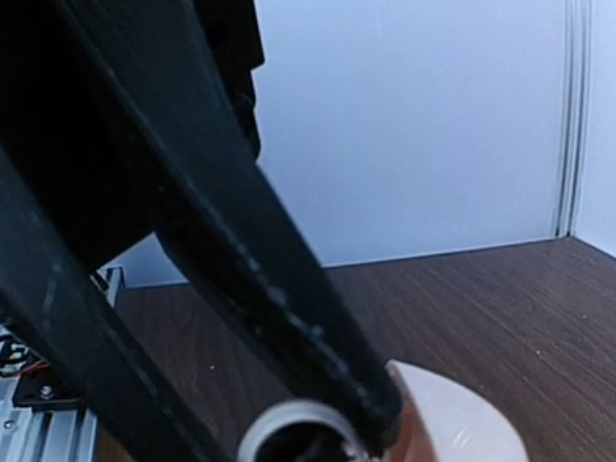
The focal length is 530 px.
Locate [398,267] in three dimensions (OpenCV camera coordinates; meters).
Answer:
(0.121, 0.048, 0.701)

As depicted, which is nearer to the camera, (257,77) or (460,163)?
(257,77)

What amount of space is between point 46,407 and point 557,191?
0.816 meters

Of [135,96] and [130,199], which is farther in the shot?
[130,199]

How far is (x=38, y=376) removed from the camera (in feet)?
1.390

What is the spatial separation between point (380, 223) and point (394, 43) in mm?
256

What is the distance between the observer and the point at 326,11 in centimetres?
65.5

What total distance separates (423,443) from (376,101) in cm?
67.9

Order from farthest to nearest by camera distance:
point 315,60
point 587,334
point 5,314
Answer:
point 315,60
point 587,334
point 5,314

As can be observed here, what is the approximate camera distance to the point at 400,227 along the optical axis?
2.541ft

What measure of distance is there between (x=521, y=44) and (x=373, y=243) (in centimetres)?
38.7

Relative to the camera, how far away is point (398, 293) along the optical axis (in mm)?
623

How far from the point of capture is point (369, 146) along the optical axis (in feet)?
2.379

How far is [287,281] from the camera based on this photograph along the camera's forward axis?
5.1 centimetres

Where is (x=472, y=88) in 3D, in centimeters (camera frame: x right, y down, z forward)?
(24.4, -21.1, 74.4)

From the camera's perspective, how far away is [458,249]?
81.8 centimetres

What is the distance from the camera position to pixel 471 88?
2.440 feet

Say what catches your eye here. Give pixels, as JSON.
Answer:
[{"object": "white ring", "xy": [292, 434]}]
